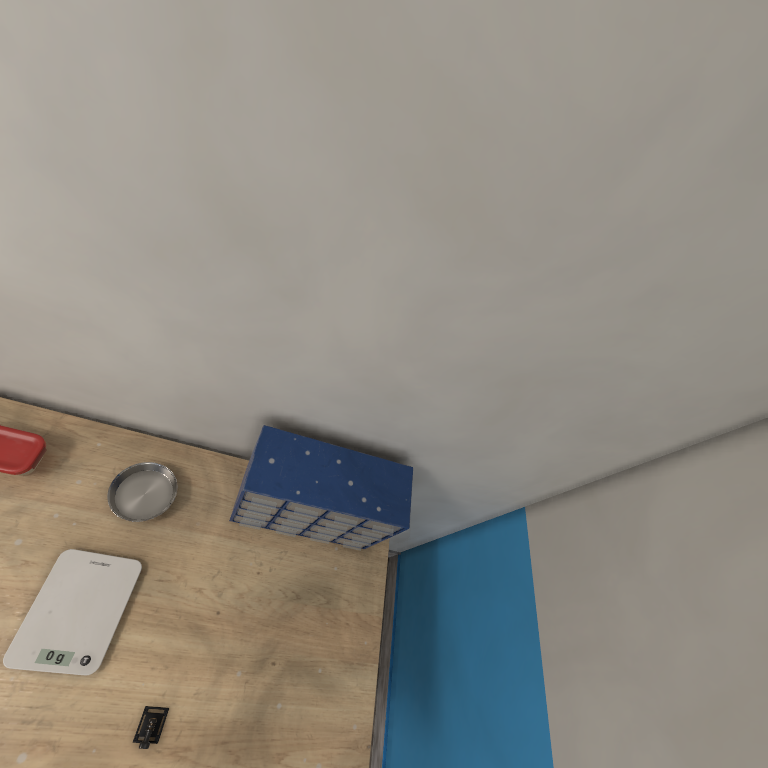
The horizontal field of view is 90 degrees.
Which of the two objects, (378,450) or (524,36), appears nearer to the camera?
(524,36)

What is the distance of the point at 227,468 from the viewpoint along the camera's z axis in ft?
3.661

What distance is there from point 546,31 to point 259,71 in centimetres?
26.7

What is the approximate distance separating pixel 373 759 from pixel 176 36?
226.7cm

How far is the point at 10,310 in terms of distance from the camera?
71.8 cm

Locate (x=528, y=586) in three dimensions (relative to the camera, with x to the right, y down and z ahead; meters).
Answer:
(0.433, 0.607, 1.155)

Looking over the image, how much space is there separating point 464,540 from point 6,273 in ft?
4.992

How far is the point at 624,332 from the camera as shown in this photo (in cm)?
60.6

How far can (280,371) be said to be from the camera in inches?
31.05

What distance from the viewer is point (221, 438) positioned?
1083mm

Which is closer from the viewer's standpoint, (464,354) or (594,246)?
(594,246)

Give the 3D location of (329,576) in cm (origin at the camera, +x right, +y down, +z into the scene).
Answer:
(-15.3, 54.1, 108.2)

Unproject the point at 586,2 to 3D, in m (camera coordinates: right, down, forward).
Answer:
(0.166, -0.314, 0.317)

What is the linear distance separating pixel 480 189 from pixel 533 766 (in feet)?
4.311

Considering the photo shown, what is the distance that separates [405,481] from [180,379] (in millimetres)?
585

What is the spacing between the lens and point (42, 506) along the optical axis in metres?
0.905

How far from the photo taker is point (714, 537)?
2.508ft

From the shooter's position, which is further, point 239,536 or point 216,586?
point 239,536

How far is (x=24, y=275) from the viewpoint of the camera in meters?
0.640

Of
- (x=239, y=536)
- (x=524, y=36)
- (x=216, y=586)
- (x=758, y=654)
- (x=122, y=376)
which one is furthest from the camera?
(x=239, y=536)

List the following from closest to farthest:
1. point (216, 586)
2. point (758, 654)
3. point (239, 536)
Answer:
point (758, 654)
point (216, 586)
point (239, 536)

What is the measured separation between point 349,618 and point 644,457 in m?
0.864

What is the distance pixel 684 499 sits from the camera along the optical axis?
0.836 m
